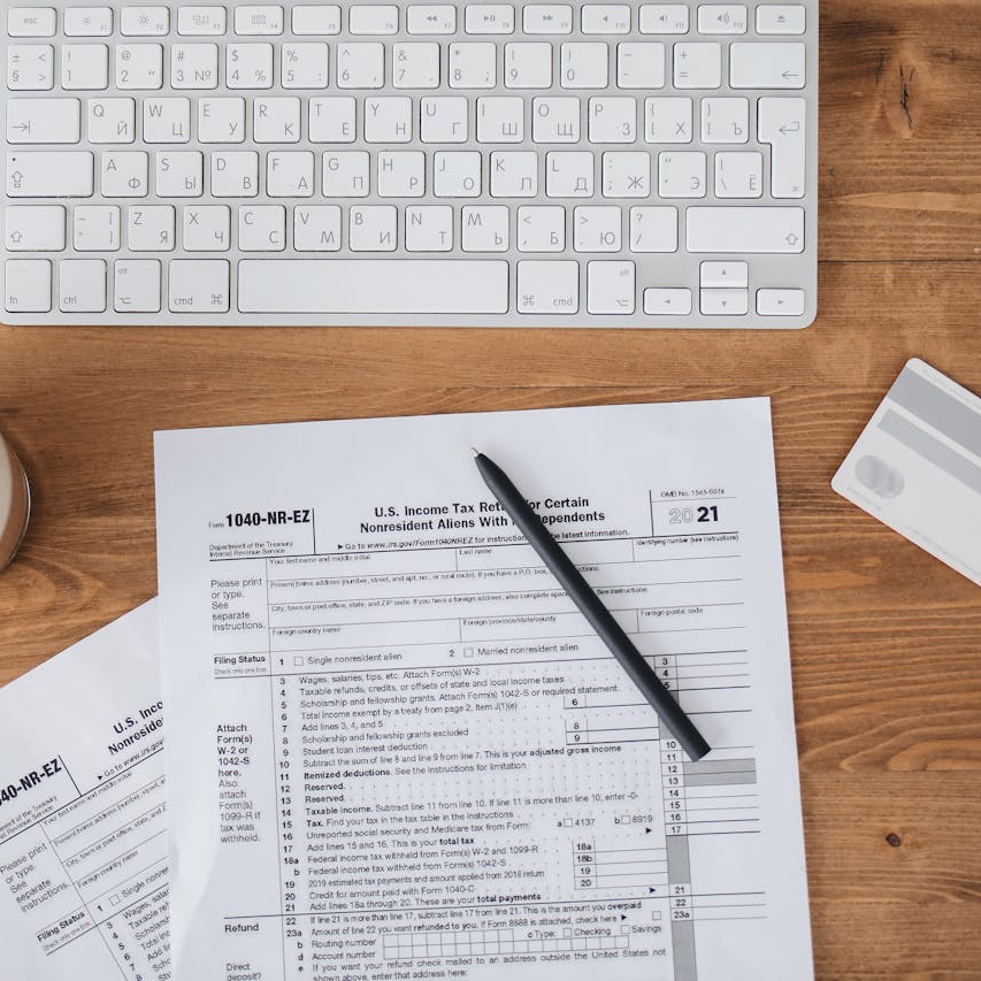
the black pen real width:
0.3 inches
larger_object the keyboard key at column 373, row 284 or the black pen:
The black pen
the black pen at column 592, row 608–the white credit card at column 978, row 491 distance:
5.4 inches
